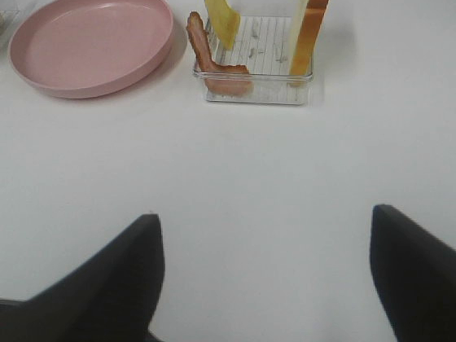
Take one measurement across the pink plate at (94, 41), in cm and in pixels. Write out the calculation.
Physical span ≈ 19.8 cm
Edges: (12, 63), (173, 23)
Span in pixels = √((173 - 12)² + (63 - 23)²) = 166 px
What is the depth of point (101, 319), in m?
0.077
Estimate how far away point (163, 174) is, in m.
0.417
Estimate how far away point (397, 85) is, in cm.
48.9
